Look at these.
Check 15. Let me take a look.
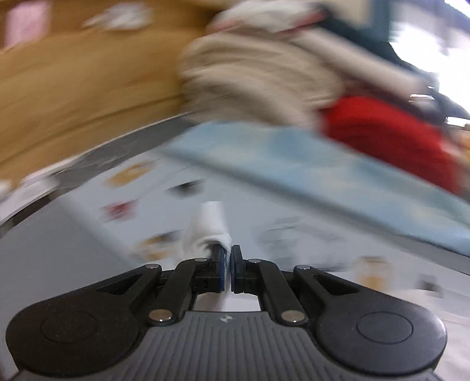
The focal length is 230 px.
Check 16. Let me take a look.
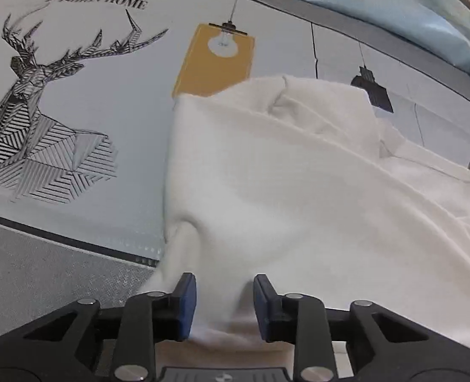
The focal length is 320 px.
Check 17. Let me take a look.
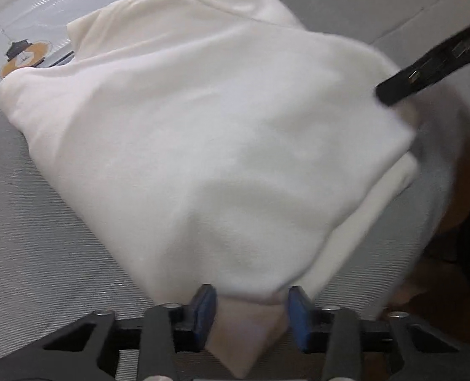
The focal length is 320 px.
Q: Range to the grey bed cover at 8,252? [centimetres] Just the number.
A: 17.8
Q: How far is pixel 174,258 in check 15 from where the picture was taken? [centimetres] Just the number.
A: 34.4
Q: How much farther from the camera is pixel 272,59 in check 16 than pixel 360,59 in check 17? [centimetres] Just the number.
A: 8.4
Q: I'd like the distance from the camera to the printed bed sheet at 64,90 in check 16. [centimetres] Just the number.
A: 22.0
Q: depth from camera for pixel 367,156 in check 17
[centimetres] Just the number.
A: 18.9
